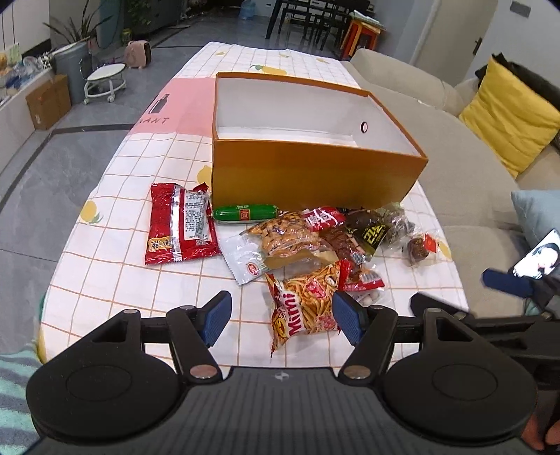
Input: What's the distance to the Mimi noodle bag near (305,308) from the camera position (centimetres)?
Output: Close to 22.5 centimeters.
Input: What's the distance to the spot at (126,88) from the camera position (centimetres)?
Output: Close to 129.1 centimeters.
Input: What's the distance to the red packet near (180,224) from the camera position (centimetres)?
Output: Close to 28.7 centimeters.
Input: What's the distance to the orange box near (314,167) from the camera position (centimetres)?
Output: Close to 30.0 centimeters.
Input: What's the distance to the spot at (194,346) from the camera position (centimetres)?
Output: Close to 7.1 centimeters.
Input: What's the distance to the spot at (379,343) from the camera position (centimetres)?
Output: Close to 7.3 centimeters.
